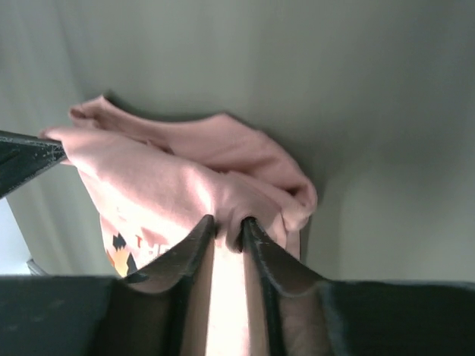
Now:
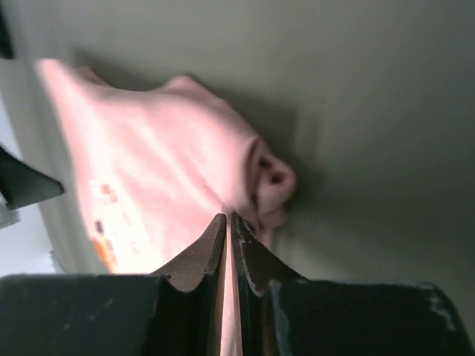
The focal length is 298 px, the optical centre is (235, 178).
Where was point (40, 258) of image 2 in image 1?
[17, 267]
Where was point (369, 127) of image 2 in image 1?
[390, 131]
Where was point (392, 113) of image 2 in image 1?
[407, 121]
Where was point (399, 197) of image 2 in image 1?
[411, 177]
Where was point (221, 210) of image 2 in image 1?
moved
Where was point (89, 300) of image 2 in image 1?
on the gripper
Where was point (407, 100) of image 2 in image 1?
[418, 113]
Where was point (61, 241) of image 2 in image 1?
[47, 245]
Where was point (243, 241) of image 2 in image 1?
on the gripper
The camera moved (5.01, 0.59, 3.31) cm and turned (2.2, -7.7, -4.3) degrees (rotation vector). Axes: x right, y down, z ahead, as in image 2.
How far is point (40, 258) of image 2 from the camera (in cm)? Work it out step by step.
Same point in image 1: (17, 267)
Lens distortion: small
Without the rotation = (17, 267) rotated by (-2.2, 7.7, 4.3) degrees = (66, 258)
Parallax in x = 66 - 40 = 26 px
Pixels from centre = 66 - 235 = -169 px
Depth = (focal length * move right - pixels from centre * move ahead) / parallax = (298 * 5.01 - (-169) * 3.31) / 26 = (1492.98 - (-559.39)) / 26 = 2052.37 / 26 = 78.9 cm
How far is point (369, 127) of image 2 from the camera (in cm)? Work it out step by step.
Same point in image 1: (390, 131)
Lens distortion: small
Without the rotation = (390, 131) rotated by (-2.2, 7.7, 4.3) degrees = (447, 153)
Parallax in x = 447 - 369 = 78 px
Pixels from centre = 447 - 235 = 212 px
Depth = (focal length * move right - pixels from centre * move ahead) / parallax = (298 * 5.01 - 212 * 3.31) / 78 = (1492.98 - 701.72) / 78 = 791.26 / 78 = 10.1 cm
